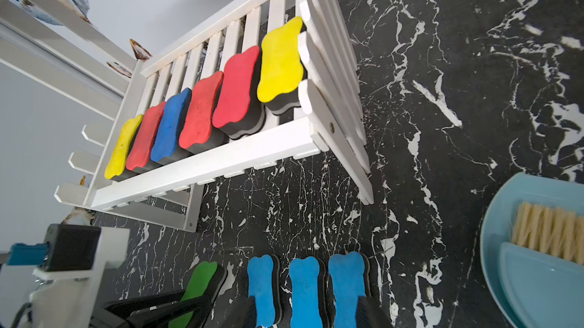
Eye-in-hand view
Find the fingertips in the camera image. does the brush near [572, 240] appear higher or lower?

higher

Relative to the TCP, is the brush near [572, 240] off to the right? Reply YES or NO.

YES

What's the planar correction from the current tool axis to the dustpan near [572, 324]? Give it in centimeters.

right: 17.6 cm / down: 6.0 cm

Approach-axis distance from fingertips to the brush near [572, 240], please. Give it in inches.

2.7 in

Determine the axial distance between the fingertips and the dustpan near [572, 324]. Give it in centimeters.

3.4 cm

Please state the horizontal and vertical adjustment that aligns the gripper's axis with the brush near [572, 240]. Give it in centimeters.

right: 19.4 cm / down: 2.5 cm

